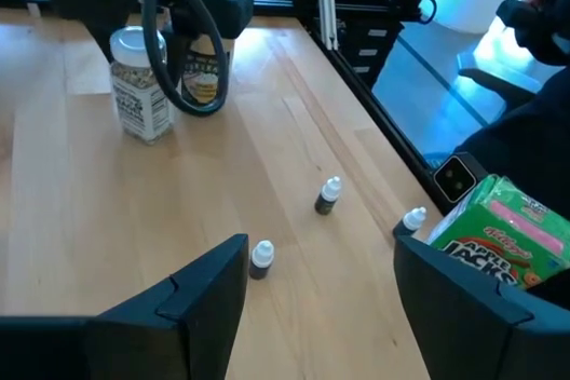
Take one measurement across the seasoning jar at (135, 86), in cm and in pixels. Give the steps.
Actual size ≈ 10.8 cm
Edges: (115, 32), (156, 140)
Size in pixels = √((156 − 115)² + (140 − 32)²) = 116 px
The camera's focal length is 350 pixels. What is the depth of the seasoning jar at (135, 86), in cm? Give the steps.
Depth = focal length × actual size / size in pixels = 350 × 10.8 / 116 = 32.6 cm
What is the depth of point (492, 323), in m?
0.062
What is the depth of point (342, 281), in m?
0.327
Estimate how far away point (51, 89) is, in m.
0.393
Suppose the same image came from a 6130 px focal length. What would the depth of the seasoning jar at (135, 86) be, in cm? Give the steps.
Depth = focal length × actual size / size in pixels = 6130 × 10.8 / 116 = 570.7 cm
